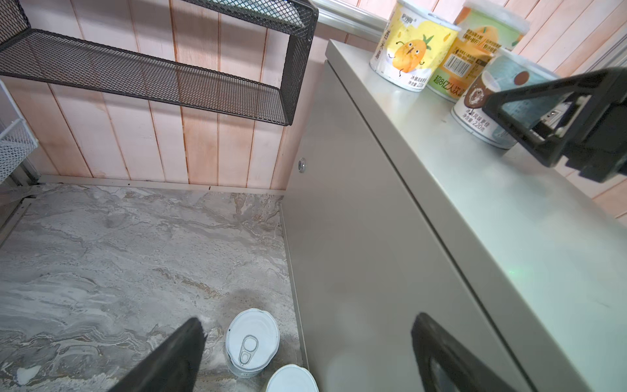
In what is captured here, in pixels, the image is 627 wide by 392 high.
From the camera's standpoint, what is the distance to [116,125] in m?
0.417

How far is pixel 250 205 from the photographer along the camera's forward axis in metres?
0.531

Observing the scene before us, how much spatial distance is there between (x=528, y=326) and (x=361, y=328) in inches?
5.88

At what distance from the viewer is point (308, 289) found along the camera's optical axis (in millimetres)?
356

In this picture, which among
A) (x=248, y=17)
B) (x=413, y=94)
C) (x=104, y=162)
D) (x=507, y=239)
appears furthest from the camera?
(x=104, y=162)

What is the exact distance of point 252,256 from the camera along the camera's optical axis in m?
0.452

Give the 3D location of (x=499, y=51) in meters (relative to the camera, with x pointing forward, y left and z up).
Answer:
(0.221, -0.194, 0.143)

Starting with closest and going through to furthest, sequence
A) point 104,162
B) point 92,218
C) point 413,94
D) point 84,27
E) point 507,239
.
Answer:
point 507,239
point 413,94
point 84,27
point 92,218
point 104,162

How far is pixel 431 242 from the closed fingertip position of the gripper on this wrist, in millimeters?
102

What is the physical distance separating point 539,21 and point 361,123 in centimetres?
54.4

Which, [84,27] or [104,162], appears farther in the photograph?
[104,162]

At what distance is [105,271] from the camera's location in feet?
1.189

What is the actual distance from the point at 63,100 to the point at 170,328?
0.400 meters

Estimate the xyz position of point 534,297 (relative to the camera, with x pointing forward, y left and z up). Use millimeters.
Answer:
(105, -109, -42)

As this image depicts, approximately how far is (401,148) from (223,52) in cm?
35.7

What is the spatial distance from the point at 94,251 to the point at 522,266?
54.6cm

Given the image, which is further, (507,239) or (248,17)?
(248,17)

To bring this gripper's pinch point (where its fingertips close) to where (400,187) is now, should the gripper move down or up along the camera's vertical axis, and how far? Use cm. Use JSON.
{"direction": "up", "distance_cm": 6.2}

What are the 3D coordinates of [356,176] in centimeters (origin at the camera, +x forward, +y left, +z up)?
(23.4, -5.3, 2.6)

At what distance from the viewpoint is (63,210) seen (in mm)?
401

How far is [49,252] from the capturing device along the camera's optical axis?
0.355 m

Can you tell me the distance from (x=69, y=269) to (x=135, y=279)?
0.314ft

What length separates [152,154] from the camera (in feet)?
1.548

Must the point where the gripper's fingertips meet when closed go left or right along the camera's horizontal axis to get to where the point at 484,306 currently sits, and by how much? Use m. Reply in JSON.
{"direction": "right", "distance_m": 0.094}

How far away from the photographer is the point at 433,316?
0.145 metres

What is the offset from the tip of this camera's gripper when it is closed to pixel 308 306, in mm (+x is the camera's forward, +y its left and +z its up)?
(260, -3, -107)

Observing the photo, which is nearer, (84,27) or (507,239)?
(507,239)
